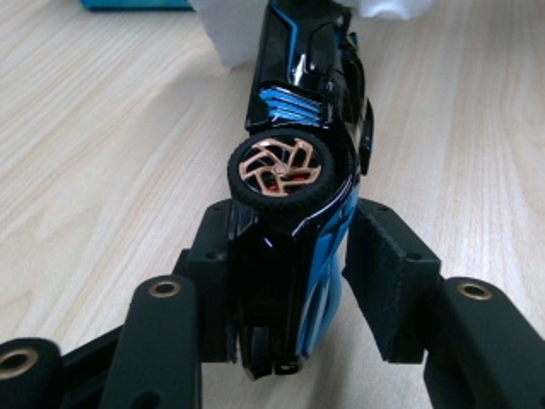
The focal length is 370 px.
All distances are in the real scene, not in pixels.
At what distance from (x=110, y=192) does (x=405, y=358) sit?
13.4cm

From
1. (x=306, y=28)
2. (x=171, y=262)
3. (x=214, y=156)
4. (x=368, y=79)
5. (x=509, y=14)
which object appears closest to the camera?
(x=306, y=28)

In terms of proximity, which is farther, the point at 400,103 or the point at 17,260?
the point at 400,103

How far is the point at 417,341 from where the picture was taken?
0.07 m

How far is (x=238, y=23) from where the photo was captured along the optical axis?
17.2cm

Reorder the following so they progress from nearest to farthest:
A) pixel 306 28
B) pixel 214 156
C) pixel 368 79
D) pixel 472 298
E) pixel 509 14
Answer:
pixel 472 298
pixel 306 28
pixel 214 156
pixel 368 79
pixel 509 14

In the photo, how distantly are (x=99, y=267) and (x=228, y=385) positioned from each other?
65 mm

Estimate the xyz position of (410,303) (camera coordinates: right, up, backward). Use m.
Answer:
(0.026, -0.019, -0.070)

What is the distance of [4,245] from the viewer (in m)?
0.15

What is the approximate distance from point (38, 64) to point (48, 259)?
0.14 m

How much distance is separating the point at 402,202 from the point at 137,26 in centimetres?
20.2

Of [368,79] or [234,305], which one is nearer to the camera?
[234,305]

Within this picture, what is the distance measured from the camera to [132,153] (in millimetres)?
172

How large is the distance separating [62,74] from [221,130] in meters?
0.11

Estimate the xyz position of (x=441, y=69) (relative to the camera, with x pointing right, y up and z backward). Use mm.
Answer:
(88, 71, -195)

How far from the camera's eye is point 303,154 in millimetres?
81

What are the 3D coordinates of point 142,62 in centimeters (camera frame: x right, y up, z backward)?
(-7.6, 8.3, -21.4)

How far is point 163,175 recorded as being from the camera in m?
0.16

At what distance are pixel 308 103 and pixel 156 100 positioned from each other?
130 millimetres

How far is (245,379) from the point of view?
0.372 ft

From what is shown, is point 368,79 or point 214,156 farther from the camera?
point 368,79

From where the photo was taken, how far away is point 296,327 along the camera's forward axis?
0.261 feet

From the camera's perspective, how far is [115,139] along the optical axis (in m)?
0.18
